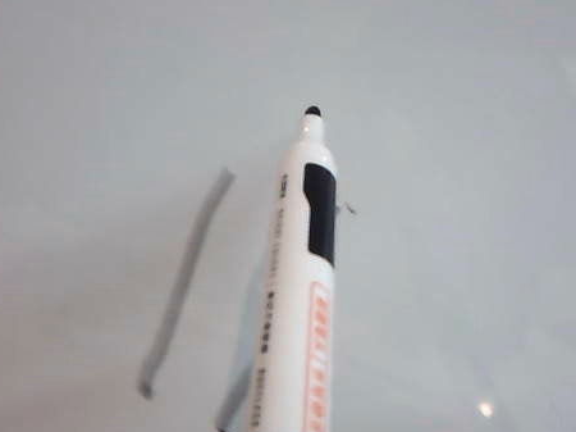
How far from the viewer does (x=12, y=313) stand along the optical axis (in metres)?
0.269

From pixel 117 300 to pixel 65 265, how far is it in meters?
0.028

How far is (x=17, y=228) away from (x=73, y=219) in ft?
0.092

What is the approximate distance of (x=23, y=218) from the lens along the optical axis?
10.47 inches

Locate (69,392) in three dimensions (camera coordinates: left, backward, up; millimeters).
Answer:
(97, -265, -79)

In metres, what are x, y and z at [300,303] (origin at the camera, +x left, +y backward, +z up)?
(-0.002, -0.113, -0.017)

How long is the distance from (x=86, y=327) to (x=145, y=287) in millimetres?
33

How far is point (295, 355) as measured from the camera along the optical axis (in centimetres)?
10.5

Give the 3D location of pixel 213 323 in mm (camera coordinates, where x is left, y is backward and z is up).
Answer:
(31, -242, -44)

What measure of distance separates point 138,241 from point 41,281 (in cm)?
5.0

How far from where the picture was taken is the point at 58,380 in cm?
26.6

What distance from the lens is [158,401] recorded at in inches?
9.85

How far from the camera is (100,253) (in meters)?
0.256

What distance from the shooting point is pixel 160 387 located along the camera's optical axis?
0.249 metres

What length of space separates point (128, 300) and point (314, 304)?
0.156 m

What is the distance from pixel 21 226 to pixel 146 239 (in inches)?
2.35

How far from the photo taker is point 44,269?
0.263m

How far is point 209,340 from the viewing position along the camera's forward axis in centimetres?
24.2
